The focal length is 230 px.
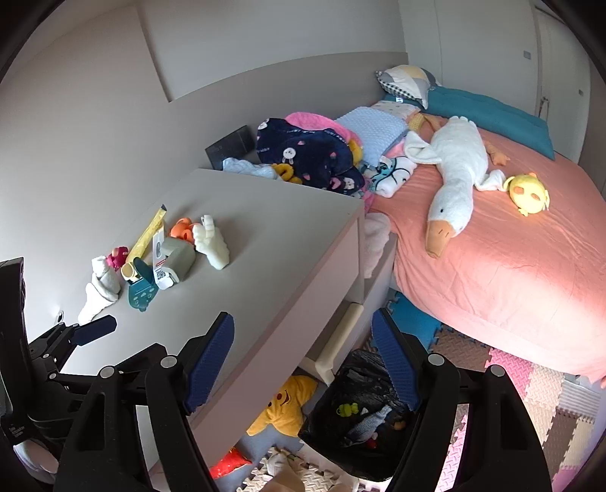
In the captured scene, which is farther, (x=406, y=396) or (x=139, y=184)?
(x=139, y=184)

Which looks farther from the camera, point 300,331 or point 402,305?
point 402,305

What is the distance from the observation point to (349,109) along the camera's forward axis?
3.636ft

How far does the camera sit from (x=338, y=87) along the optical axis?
0.96 m

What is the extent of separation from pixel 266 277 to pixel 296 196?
0.540ft

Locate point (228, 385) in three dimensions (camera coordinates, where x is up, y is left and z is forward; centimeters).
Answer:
(-14.2, 8.0, 21.4)

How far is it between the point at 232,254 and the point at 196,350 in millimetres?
256

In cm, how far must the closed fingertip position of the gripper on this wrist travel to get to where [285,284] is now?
14.8

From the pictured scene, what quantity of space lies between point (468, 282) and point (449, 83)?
247.9 centimetres

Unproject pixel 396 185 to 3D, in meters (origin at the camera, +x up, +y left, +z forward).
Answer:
(0.239, -0.322, 0.731)

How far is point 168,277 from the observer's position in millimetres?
296

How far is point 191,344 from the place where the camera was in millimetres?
85

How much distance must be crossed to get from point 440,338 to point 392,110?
4.193ft

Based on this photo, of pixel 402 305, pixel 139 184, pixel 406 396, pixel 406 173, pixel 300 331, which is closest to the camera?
pixel 406 396

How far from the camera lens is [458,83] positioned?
1.57 metres

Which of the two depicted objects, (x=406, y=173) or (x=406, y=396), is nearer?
(x=406, y=396)

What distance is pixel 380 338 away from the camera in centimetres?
9.9

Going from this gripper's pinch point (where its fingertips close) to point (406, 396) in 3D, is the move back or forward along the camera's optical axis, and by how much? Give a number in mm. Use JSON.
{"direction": "back", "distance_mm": 63}

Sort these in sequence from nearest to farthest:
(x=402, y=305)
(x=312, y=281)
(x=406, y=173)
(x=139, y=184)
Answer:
(x=312, y=281)
(x=139, y=184)
(x=406, y=173)
(x=402, y=305)

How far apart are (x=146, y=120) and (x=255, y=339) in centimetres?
57.0

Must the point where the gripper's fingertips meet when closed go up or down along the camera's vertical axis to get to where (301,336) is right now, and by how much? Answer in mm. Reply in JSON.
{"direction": "down", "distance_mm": 85}

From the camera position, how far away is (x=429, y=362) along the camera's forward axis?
7.1cm

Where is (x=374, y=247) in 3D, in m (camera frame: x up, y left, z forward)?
(0.020, -0.206, 0.653)

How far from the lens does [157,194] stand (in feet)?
1.71

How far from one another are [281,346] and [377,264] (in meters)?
0.46

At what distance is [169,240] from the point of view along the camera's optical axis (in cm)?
32.2

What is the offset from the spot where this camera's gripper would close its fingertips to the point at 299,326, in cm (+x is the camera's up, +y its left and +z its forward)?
(-6.3, 0.6, 18.1)
